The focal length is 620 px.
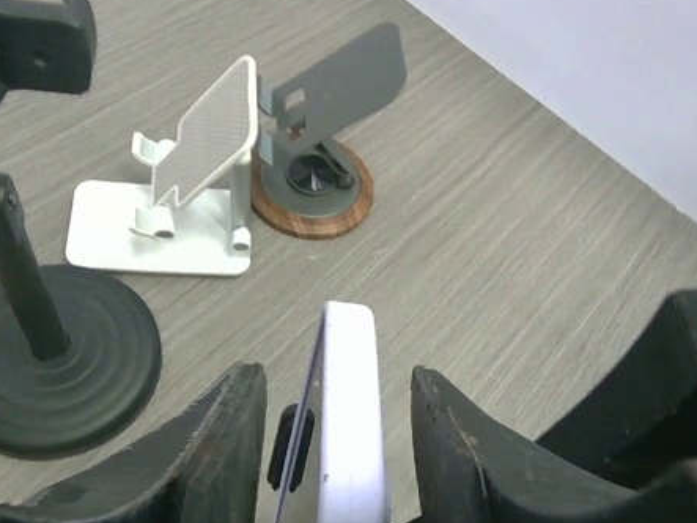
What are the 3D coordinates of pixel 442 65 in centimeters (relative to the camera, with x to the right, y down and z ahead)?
(8.4, -17.2, 55.8)

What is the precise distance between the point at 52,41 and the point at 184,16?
35.0 centimetres

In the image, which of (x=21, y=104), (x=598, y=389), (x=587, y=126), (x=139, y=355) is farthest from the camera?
(x=587, y=126)

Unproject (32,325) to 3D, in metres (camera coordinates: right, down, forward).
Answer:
(-0.150, 0.030, 0.291)

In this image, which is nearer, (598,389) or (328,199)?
(598,389)

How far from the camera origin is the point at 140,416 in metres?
0.333

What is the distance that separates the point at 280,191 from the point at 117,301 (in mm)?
135

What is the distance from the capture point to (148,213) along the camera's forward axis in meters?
0.344

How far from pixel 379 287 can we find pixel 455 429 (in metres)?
0.315

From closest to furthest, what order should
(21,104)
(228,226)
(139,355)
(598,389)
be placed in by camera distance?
(598,389)
(139,355)
(228,226)
(21,104)

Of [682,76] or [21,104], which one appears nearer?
[21,104]

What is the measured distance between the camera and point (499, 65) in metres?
0.620

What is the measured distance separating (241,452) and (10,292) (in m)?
0.207

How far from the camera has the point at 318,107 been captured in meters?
0.379

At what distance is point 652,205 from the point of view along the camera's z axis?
0.522 meters

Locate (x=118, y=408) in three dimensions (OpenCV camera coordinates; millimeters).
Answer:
(-121, 77, 319)

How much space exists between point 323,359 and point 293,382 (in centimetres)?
23.2

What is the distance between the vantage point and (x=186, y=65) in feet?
1.596

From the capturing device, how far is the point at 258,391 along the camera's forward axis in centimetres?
12.6

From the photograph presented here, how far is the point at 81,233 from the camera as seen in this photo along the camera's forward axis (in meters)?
0.377

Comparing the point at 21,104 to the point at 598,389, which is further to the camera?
the point at 21,104

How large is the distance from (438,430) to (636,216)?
47.1cm

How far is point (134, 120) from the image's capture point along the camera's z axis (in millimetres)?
445
